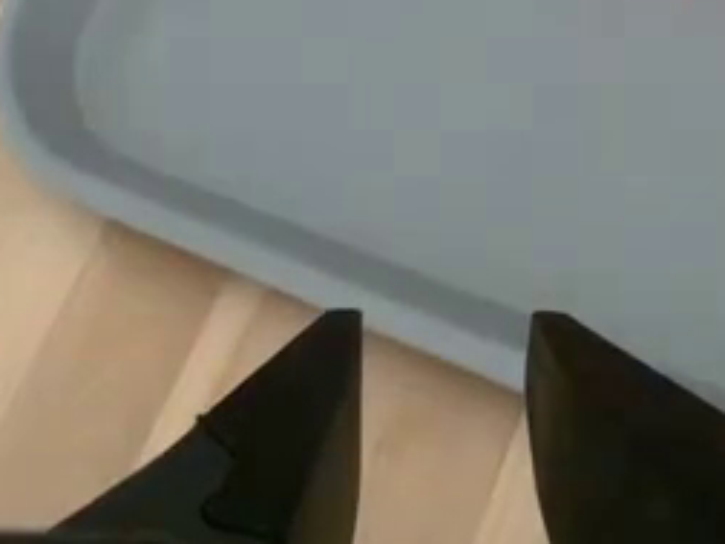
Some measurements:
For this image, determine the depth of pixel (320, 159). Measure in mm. Approximately 295 mm.
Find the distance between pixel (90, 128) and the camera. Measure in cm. Approximately 31.4 cm.
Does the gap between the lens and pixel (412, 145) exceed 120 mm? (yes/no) Yes.
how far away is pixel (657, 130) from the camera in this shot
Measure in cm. Approximately 26.9 cm.
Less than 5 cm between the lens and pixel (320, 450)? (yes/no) No.
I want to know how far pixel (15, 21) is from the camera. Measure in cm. Approximately 31.0 cm.
